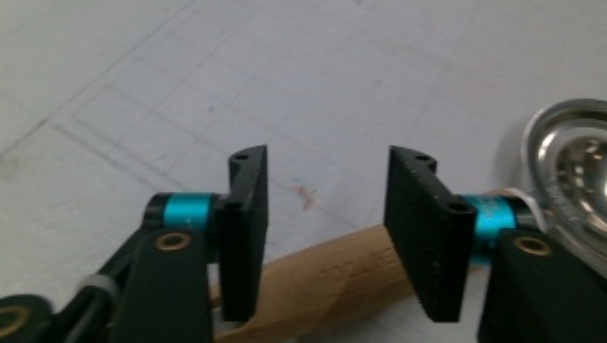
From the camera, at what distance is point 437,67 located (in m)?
0.19

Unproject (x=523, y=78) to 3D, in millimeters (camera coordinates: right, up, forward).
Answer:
(108, 46, 192)

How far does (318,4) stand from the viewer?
0.20m

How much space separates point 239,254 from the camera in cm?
7.4

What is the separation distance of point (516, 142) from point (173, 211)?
0.15m

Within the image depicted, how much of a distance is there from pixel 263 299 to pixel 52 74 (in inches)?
5.16

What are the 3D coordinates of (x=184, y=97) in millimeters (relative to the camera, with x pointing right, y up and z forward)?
(-50, 31, 162)

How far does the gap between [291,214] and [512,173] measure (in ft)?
0.30

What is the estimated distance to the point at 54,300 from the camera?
0.12 m

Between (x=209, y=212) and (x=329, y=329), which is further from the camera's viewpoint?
(x=329, y=329)

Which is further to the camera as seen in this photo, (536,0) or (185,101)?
(536,0)

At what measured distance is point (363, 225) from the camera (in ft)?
0.46

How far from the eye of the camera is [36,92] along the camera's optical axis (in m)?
0.15

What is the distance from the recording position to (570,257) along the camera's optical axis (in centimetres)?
6.5

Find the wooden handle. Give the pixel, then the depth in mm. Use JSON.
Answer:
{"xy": [333, 282], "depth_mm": 121}

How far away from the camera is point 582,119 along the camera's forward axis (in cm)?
16.9

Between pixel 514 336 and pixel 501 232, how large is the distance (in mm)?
18

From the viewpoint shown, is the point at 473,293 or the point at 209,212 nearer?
the point at 209,212
